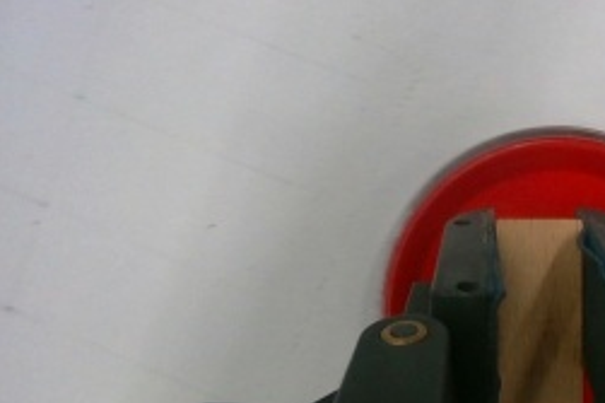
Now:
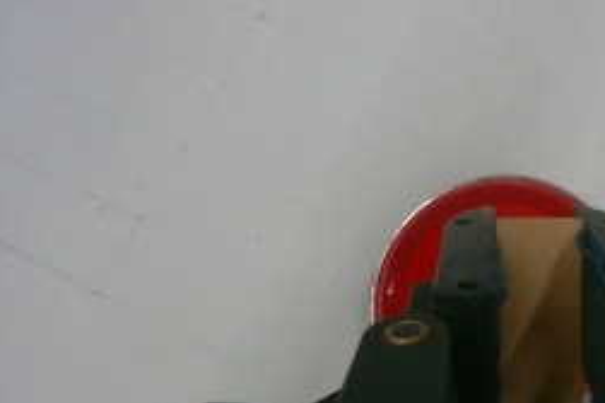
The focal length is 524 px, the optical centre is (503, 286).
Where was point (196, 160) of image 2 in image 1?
[103, 114]
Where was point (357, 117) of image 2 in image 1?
[325, 36]
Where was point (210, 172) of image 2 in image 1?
[127, 131]
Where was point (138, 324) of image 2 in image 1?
[73, 347]
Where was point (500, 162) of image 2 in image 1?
[538, 100]
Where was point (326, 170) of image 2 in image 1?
[290, 121]
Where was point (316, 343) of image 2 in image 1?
[310, 364]
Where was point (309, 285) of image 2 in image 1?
[290, 288]
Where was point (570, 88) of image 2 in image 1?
out of view
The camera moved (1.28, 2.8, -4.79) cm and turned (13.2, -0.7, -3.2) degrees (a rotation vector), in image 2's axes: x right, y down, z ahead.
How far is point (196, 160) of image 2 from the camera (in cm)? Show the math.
Match in image 1: (103, 114)
Lens distortion: small
Without the rotation = (103, 114) rotated by (-13.2, 0.7, 3.2) degrees = (139, 221)
Parallax in y = 221 - 160 = 61 px
Pixels from centre = 221 - 286 = -65 px
Depth = (focal length * move down - pixels from centre * move ahead) / parallax = (524 * 2.8 - (-65) * (-4.79)) / 61 = (1467.2 - 311.35) / 61 = 1155.85 / 61 = 18.9 cm
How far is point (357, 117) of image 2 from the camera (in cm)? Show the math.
Match in image 1: (325, 36)
Lens distortion: small
Without the rotation = (325, 36) rotated by (-13.2, 0.7, 3.2) degrees = (356, 164)
Parallax in y = 164 - 117 = 47 px
Pixels from centre = 164 - 286 = -122 px
Depth = (focal length * move down - pixels from centre * move ahead) / parallax = (524 * 2.8 - (-122) * (-4.79)) / 47 = (1467.2 - 584.38) / 47 = 882.82 / 47 = 18.8 cm
